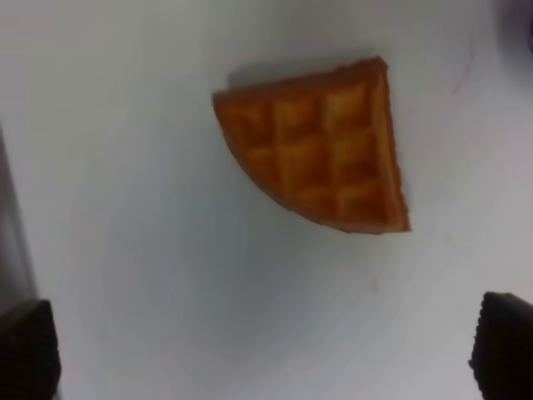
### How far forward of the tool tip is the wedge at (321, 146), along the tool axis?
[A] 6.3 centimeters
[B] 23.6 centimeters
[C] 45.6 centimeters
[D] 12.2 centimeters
D

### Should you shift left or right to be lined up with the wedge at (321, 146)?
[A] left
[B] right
B

